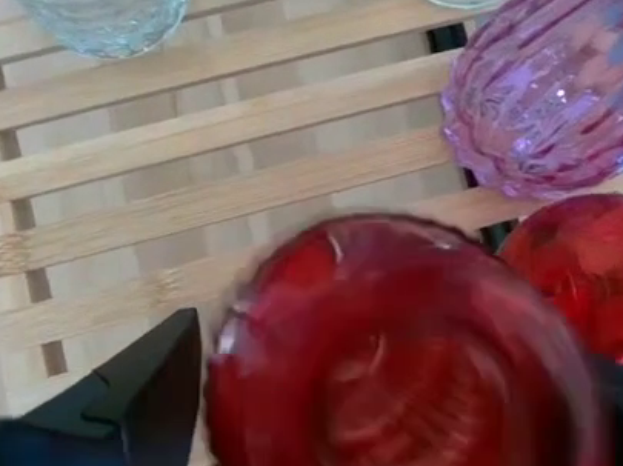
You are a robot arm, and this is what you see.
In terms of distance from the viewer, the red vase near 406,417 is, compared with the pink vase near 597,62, closer.
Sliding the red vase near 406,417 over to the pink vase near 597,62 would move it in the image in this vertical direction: up.
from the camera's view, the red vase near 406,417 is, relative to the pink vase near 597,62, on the left.
